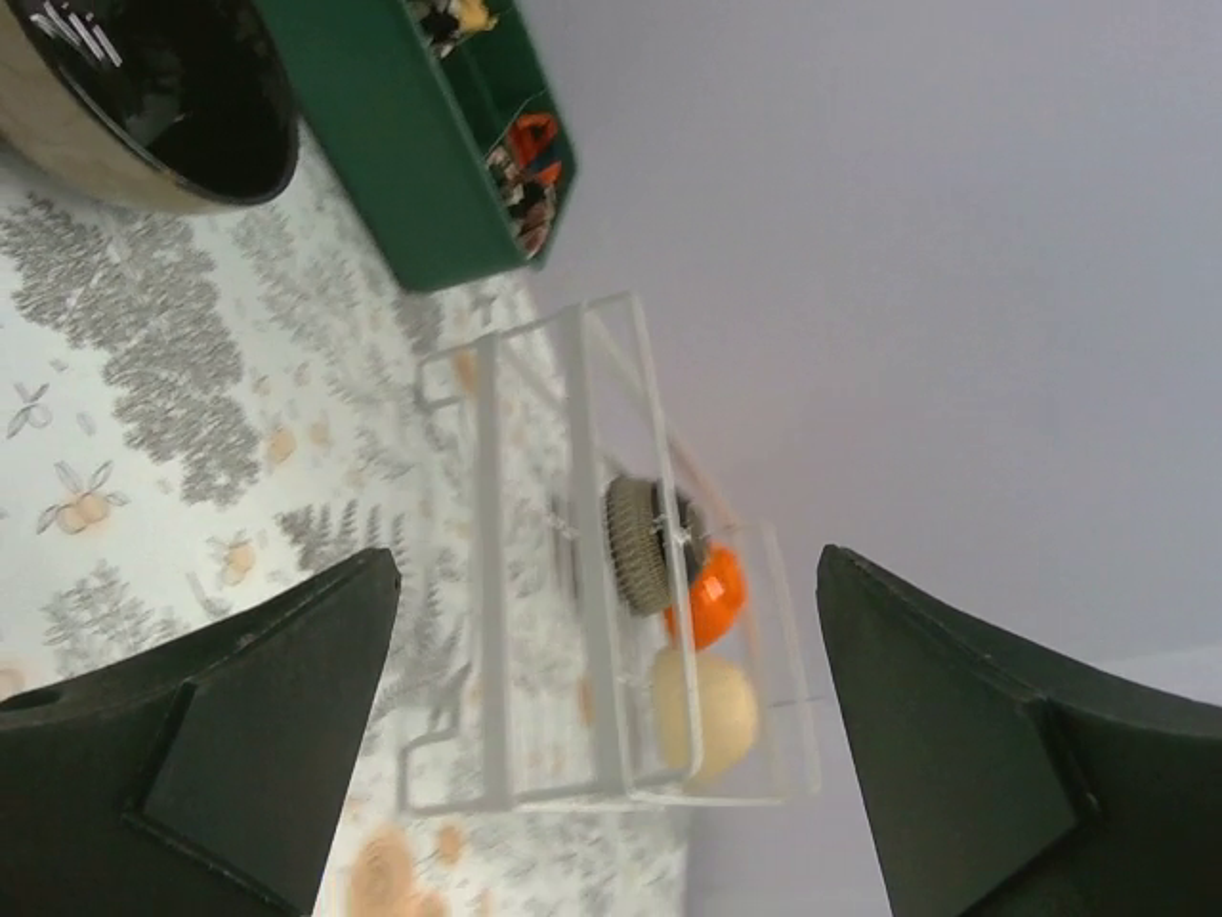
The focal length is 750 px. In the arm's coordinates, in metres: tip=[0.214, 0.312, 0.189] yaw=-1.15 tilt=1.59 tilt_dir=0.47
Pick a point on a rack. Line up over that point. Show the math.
Rack: pixel (554, 639)
Going straight down, the gripper lands at: (18, 710)
Offset right in the image ≈ 0.316 m
Offset up in the image ≈ 0.192 m
Image right, in the arm's axes = (cos(yaw), sin(yaw)) = (cos(-1.15), sin(-1.15)) = (0.408, -0.913)
Image up, in the arm's axes = (-sin(yaw), cos(yaw)) = (0.913, 0.408)
Move = offset right · image right + offset up · image up = 0.316 · (0.408, -0.913) + 0.192 · (0.913, 0.408) = (0.304, -0.210) m
Goal = tip + move = (0.214, 0.312) + (0.304, -0.210) = (0.518, 0.102) m
Length of the move = √(0.304² + (-0.210)²) = 0.369 m
Lined up before moving (within 0.02 m)? 0.369 ≥ 0.02, so no
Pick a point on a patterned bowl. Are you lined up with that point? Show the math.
Patterned bowl: pixel (155, 104)
Going straight down, the gripper lands at: (18, 710)
Offset right in the image ≈ -0.080 m (measured parallel to the ground, though from here the point appears right of the landing spot)
Offset up in the image ≈ 0.190 m
Image right, in the arm's axes = (cos(yaw), sin(yaw)) = (cos(-1.15), sin(-1.15)) = (0.408, -0.913)
Image up, in the arm's axes = (-sin(yaw), cos(yaw)) = (0.913, 0.408)
Move = offset right · image right + offset up · image up = -0.080 · (0.408, -0.913) + 0.190 · (0.913, 0.408) = (0.141, 0.151) m
Goal = tip + move = (0.214, 0.312) + (0.141, 0.151) = (0.355, 0.463) m
Length of the move = √(0.141² + 0.151²) = 0.207 m
Lined up (within 0.02 m)? 0.207 ≥ 0.02, so no
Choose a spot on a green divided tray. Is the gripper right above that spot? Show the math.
Green divided tray: pixel (405, 123)
Going straight down, the gripper lands at: (18, 710)
Offset right in the image ≈ -0.007 m (measured parallel to the ground, though from here the point appears right of the landing spot)
Offset up in the image ≈ 0.305 m
Image right, in the arm's axes = (cos(yaw), sin(yaw)) = (cos(-1.15), sin(-1.15)) = (0.408, -0.913)
Image up, in the arm's axes = (-sin(yaw), cos(yaw)) = (0.913, 0.408)
Move = offset right · image right + offset up · image up = -0.007 · (0.408, -0.913) + 0.305 · (0.913, 0.408) = (0.276, 0.131) m
Goal = tip + move = (0.214, 0.312) + (0.276, 0.131) = (0.490, 0.443) m
Length of the move = √(0.276² + 0.131²) = 0.306 m
Lined up (within 0.02 m)? 0.306 ≥ 0.02, so no
